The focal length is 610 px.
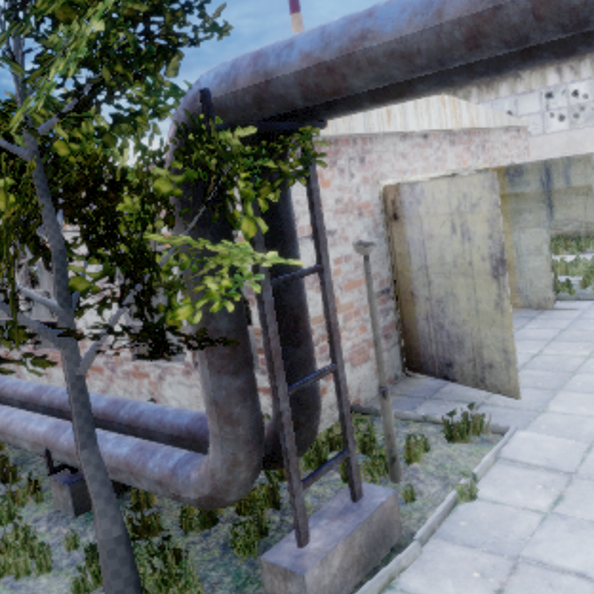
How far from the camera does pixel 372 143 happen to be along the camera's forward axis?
1201cm

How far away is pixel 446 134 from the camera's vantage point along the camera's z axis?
14583 millimetres

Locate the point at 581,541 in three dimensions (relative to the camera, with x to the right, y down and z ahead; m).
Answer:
(2.99, 2.57, 6.74)

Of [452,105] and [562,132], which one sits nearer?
[452,105]

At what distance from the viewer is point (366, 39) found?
4.27m

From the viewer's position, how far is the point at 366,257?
8.06 metres

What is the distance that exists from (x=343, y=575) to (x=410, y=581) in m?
0.72

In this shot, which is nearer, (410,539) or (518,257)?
(410,539)

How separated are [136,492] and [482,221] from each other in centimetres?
693

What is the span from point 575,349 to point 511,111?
35464 mm

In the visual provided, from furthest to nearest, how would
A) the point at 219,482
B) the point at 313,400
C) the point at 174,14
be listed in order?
1. the point at 313,400
2. the point at 219,482
3. the point at 174,14

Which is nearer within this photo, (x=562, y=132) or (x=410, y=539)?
(x=410, y=539)

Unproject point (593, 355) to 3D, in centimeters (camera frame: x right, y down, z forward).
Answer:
(591, 113, 1264)

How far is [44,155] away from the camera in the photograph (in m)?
6.04

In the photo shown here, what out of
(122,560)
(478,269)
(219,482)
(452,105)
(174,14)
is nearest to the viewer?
(174,14)

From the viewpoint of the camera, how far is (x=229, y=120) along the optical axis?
543 cm

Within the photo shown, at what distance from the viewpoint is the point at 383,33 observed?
4.19m

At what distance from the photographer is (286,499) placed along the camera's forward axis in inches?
335

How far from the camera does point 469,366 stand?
1135 cm

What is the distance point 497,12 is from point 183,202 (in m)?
3.25

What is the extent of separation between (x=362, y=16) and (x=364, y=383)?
8274 mm

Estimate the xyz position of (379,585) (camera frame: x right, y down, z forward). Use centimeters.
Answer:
(83, 291, 638)

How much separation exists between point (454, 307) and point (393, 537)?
5.26 m
